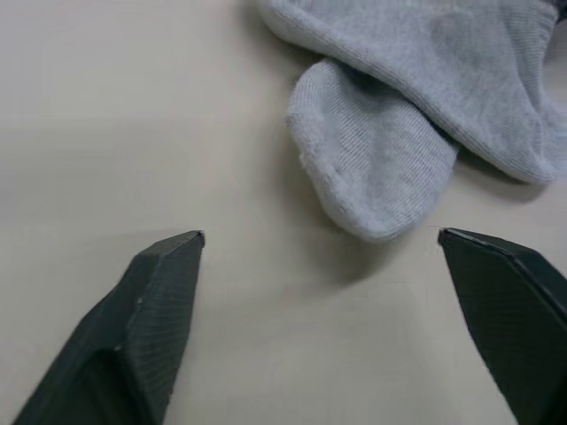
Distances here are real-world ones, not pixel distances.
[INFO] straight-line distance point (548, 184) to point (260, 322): 14.3 cm
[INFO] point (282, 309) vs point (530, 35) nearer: Point (282, 309)
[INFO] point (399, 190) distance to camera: 11.6 cm
